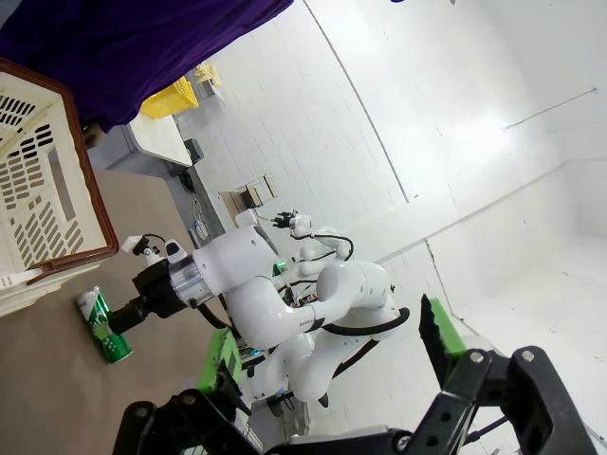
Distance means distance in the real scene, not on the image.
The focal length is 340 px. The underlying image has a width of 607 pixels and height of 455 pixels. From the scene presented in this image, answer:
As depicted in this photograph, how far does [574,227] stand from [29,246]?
6118 mm

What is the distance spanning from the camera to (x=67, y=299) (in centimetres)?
48.3

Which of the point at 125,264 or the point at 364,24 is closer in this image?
the point at 125,264

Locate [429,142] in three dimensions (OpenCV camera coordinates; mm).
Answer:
(1689, -1216, 4327)

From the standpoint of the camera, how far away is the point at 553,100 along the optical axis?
376.9 centimetres

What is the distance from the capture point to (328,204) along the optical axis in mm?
4491

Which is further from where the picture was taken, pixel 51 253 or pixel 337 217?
pixel 337 217

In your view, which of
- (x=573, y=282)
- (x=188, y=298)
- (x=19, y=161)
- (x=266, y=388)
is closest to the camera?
(x=19, y=161)

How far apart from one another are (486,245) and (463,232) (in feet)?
1.394

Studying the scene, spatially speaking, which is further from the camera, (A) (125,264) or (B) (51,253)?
(A) (125,264)

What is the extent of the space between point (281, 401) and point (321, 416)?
0.678 meters

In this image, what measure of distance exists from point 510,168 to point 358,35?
2.856m

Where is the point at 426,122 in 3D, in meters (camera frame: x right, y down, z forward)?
(1.656, -1.489, 4.296)

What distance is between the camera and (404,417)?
3.380m

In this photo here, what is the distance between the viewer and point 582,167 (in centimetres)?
376.1

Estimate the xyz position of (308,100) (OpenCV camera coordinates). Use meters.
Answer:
(0.066, -1.771, 4.359)

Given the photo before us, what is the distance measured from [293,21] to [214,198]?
2.740m

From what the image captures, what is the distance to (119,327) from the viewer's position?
0.487 m

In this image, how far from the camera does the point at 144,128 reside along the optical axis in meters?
1.208

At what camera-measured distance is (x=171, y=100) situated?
120.3 centimetres

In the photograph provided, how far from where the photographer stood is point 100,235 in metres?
0.378

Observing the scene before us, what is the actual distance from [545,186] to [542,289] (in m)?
1.635

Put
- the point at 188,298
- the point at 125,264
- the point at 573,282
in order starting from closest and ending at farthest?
the point at 188,298 → the point at 125,264 → the point at 573,282
